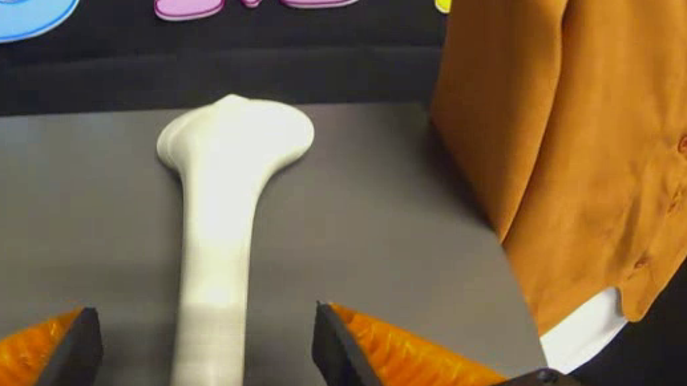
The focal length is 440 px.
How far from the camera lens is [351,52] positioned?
77.0 centimetres

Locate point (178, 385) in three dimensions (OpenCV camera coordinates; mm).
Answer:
(-62, 98, 162)

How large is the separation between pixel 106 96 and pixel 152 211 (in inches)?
21.07

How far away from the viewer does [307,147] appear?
0.330 meters

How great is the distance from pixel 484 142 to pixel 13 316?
12.61 inches

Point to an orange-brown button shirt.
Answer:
(610,28)

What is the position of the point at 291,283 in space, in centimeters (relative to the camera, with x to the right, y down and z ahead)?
(-2.8, 6.0, 24.8)

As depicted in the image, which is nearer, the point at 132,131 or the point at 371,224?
the point at 371,224

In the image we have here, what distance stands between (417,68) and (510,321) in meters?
0.711

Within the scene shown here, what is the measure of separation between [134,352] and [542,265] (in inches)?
11.65

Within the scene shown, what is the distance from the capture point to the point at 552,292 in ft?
1.160

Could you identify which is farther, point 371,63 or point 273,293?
point 371,63

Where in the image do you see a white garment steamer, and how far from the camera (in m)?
[219,227], 0.234 m

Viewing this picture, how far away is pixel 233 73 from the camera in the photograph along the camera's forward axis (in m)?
0.731

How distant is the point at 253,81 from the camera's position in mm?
756

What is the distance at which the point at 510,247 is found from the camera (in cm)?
30.0

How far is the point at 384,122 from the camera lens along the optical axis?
37.3 centimetres

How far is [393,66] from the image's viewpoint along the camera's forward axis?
0.822 metres
